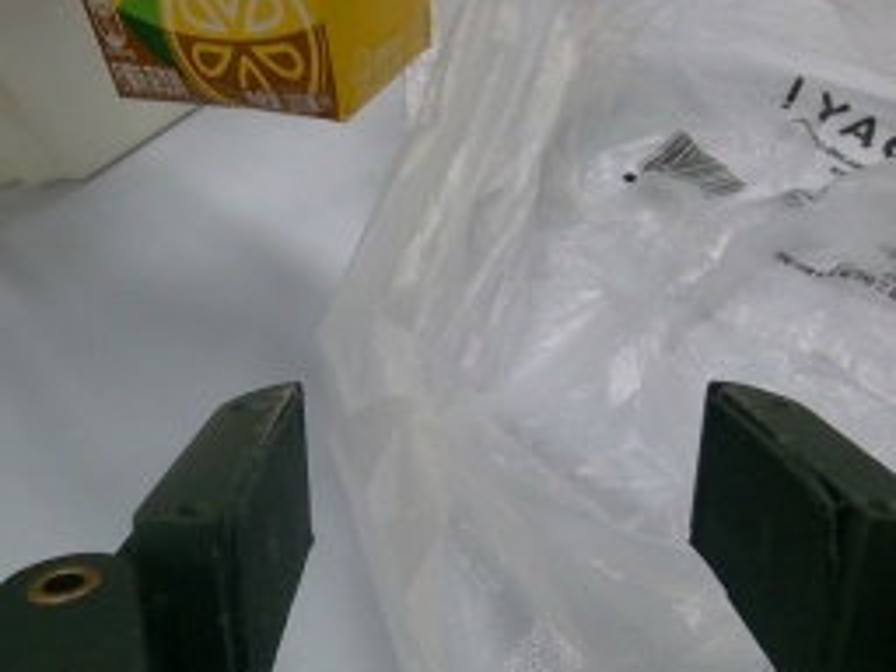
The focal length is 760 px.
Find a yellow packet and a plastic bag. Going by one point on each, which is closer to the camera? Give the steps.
Yellow packet: pixel (299, 57), depth ≈ 14.7 cm
Plastic bag: pixel (691, 208), depth ≈ 24.9 cm
Compare the depths: 14.7 < 24.9
Closer: yellow packet
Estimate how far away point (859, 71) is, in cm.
27.8
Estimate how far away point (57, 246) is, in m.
0.301
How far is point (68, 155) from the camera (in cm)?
31.3
